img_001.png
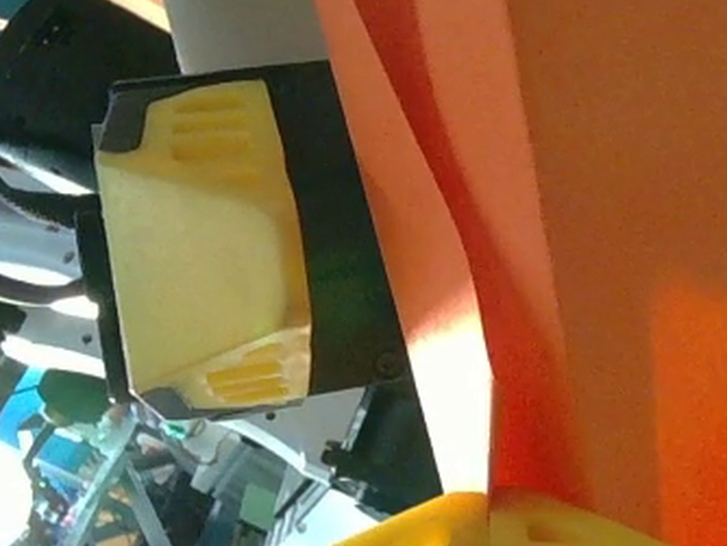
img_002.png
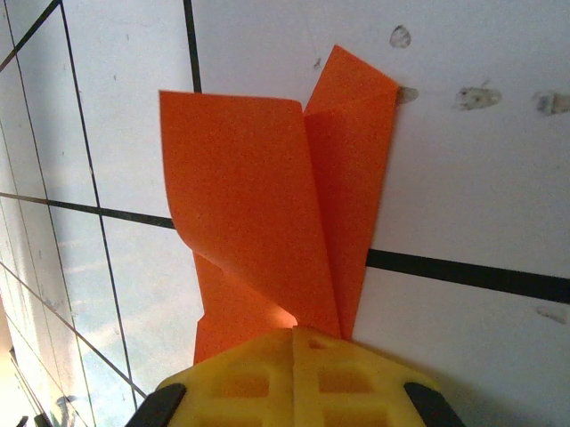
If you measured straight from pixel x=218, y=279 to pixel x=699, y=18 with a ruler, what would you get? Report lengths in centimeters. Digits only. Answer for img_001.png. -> 6.7
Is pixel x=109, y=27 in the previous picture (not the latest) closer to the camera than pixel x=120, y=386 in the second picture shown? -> Nope.
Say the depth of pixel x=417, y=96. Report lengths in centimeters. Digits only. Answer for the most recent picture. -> 6.1
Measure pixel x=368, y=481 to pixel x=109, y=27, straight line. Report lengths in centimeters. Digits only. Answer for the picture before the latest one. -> 29.7
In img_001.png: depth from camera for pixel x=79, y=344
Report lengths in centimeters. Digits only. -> 47.5
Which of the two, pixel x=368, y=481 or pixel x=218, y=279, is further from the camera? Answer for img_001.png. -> pixel x=368, y=481
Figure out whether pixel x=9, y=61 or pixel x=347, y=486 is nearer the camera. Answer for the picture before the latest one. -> pixel x=9, y=61
